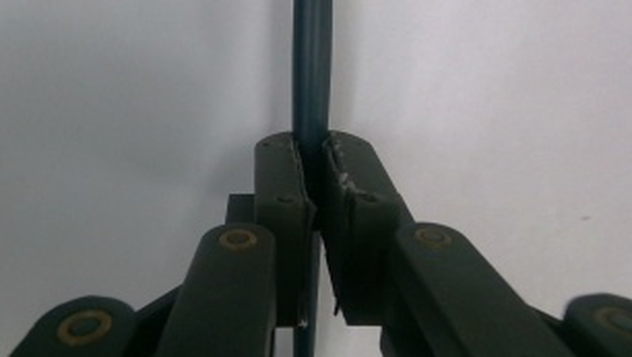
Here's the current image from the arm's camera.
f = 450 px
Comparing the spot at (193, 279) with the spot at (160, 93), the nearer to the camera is the spot at (193, 279).
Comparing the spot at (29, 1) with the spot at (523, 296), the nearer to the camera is the spot at (29, 1).
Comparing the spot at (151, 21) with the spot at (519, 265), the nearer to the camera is the spot at (151, 21).
